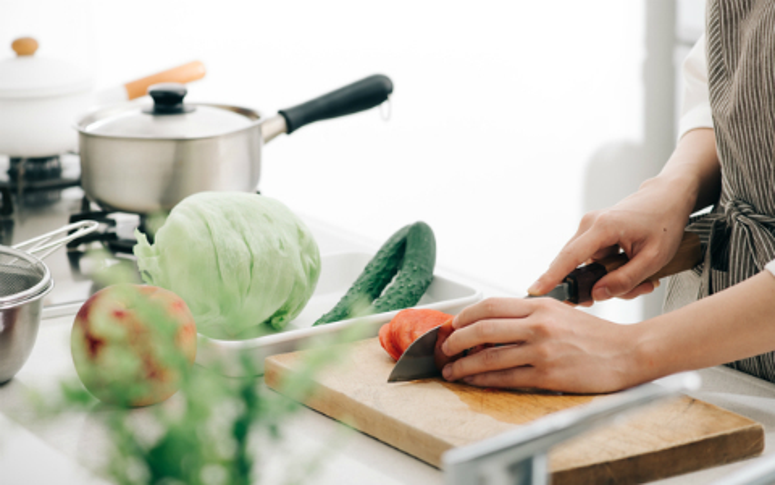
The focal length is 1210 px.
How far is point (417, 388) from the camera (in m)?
0.93
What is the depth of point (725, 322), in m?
0.93
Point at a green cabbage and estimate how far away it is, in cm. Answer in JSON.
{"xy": [233, 262], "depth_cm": 102.0}
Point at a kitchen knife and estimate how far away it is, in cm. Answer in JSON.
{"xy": [562, 291], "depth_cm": 102.8}
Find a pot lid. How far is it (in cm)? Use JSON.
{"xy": [170, 118], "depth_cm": 122.2}
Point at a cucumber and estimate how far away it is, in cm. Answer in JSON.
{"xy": [383, 272], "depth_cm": 112.1}
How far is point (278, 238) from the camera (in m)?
1.05
